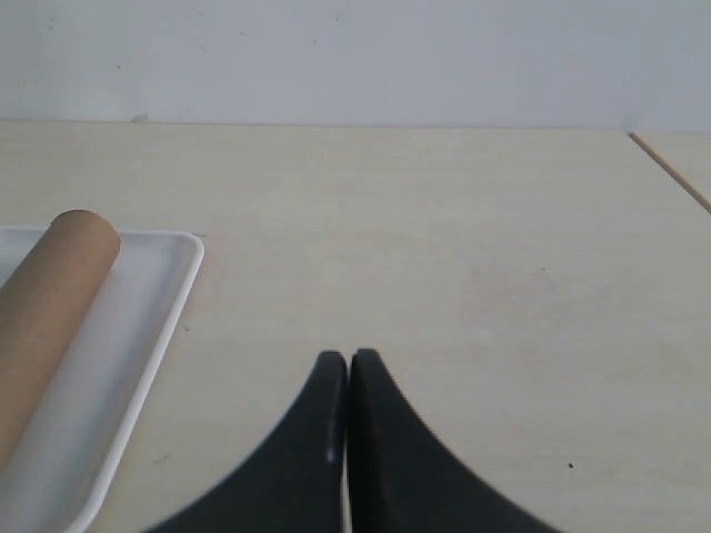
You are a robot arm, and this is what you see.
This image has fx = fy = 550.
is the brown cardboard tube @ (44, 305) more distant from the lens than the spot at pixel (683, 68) No.
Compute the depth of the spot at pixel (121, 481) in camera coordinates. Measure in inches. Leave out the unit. 11.1
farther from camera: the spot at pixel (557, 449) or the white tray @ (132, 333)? white tray @ (132, 333)
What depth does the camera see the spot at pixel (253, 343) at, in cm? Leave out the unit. 36.2
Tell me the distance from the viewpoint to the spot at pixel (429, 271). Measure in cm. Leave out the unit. 42.8
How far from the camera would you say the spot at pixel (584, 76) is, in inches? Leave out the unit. 24.3
